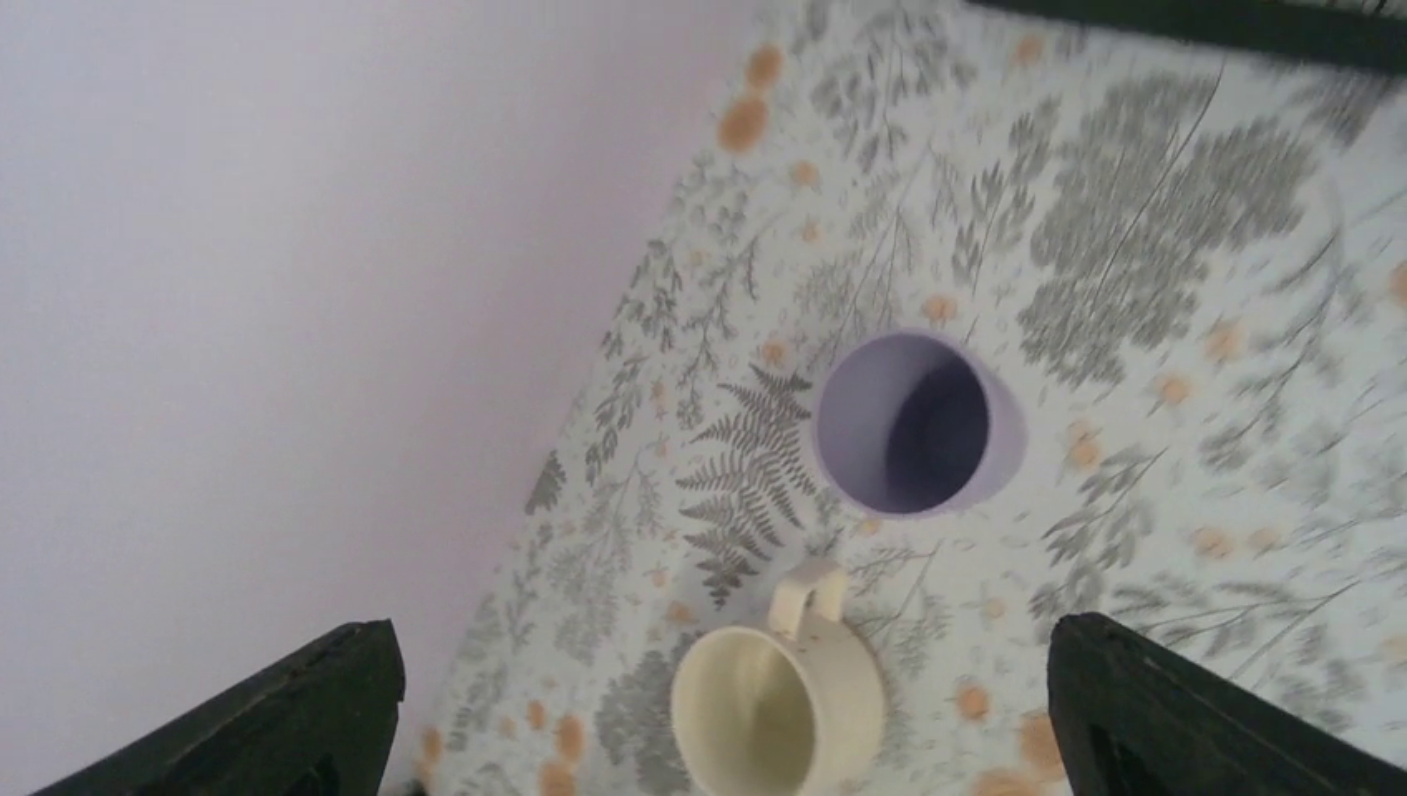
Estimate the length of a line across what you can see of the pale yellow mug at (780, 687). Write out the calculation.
Actual size: about 10.9 cm
Opposite edges: (672, 725), (871, 656)
Size in the image = sqrt((871 - 672)^2 + (725 - 656)^2) = 211 px
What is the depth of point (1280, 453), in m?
0.299
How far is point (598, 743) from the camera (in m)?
0.506
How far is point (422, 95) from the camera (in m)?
0.375
